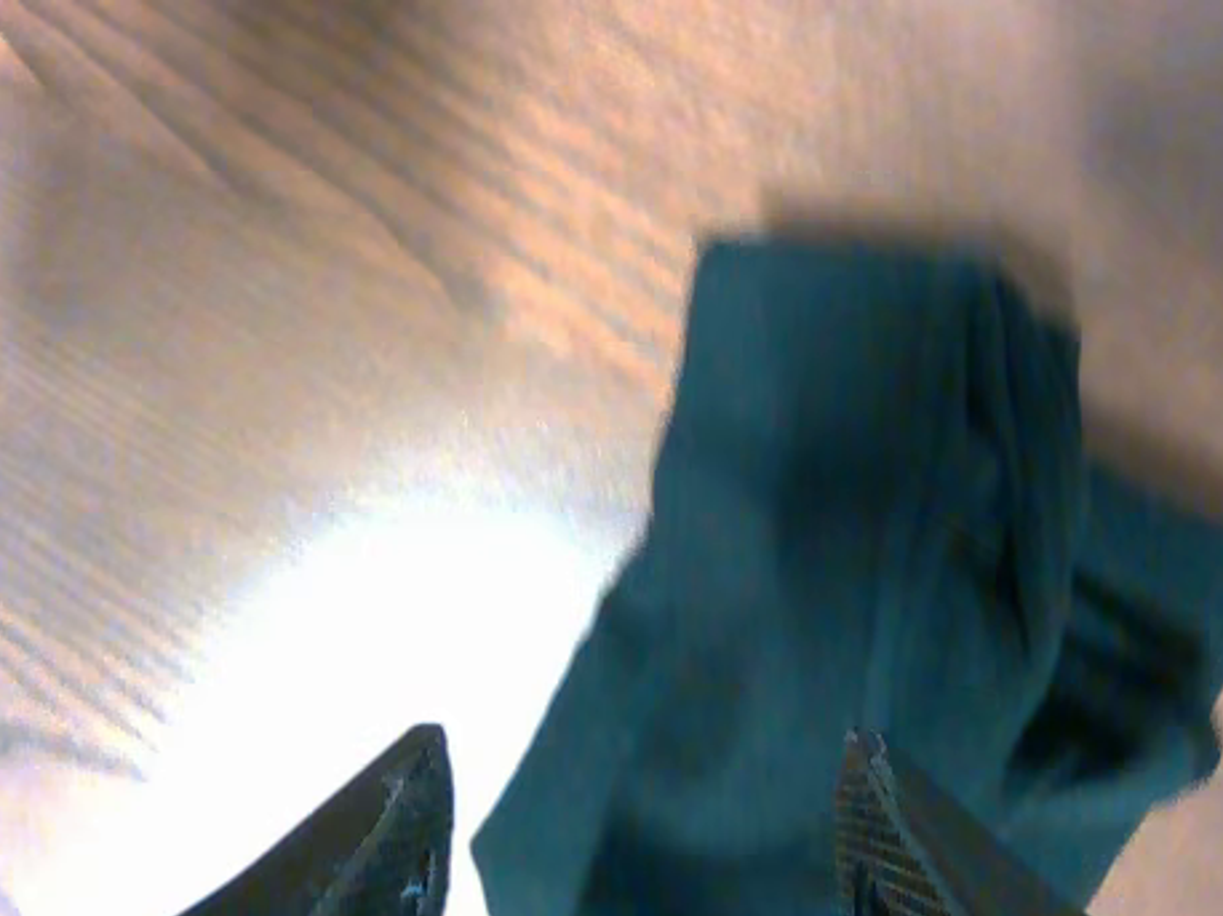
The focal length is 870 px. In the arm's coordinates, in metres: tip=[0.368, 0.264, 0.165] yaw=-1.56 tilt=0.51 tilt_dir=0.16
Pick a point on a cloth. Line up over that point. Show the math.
Cloth: at (906, 578)
Where the gripper would land: (691, 634)
Gap right in the image ≈ 0.062 m
Gap up in the image ≈ 0.017 m
Image right, in the arm's axes = (cos(yaw), sin(yaw)) = (cos(-1.56), sin(-1.56)) = (0.011, -1.000)
Image up, in the arm's axes = (-sin(yaw), cos(yaw)) = (1.000, 0.011)
Move = gap right × image right + gap up × image up = 0.062 × (0.011, -1.000) + 0.017 × (1.000, 0.011) = (0.018, -0.062) m
New position = tip + move = (0.368, 0.264) + (0.018, -0.062) = (0.386, 0.202) m
Length of the move = √(0.018² + (-0.062)²) = 0.065 m
Lined up to begin with (within 0.02 m)? 0.065 ≥ 0.02, so no
